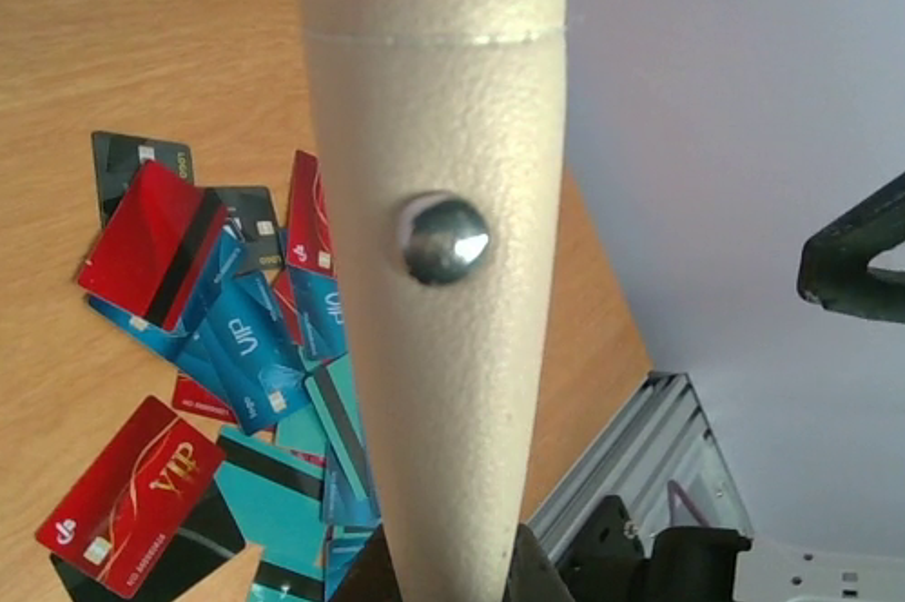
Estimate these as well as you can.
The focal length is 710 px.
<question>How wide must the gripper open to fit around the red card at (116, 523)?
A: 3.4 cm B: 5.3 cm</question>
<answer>B</answer>
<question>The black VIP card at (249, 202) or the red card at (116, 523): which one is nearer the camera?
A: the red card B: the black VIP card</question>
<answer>A</answer>
